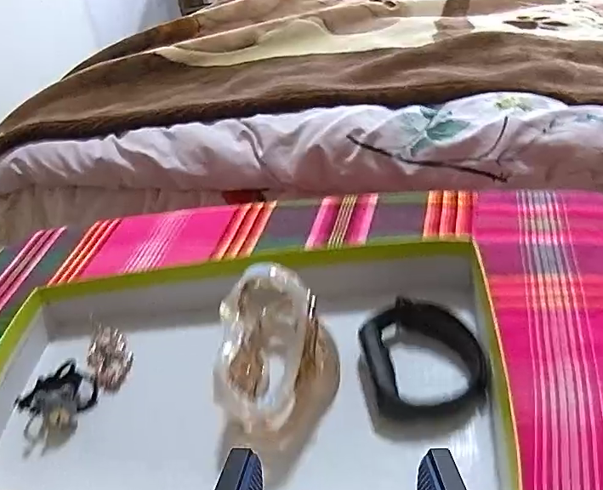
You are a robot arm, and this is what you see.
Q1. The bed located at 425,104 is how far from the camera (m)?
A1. The depth is 0.66 meters.

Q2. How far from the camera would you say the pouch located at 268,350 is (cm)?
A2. Estimated at 23 centimeters.

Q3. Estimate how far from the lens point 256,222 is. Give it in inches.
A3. Roughly 15 inches.

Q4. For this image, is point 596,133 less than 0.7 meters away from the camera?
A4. Yes.

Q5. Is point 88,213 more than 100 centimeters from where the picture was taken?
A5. No.

